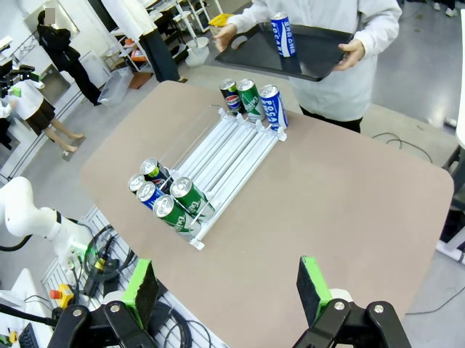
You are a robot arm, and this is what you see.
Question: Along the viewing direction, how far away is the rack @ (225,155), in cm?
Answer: 74.2 cm

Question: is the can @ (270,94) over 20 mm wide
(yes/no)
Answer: yes

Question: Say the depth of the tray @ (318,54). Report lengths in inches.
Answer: 24.9 in

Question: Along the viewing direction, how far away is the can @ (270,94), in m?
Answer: 0.632 m

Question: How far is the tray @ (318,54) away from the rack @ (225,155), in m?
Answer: 0.384 m

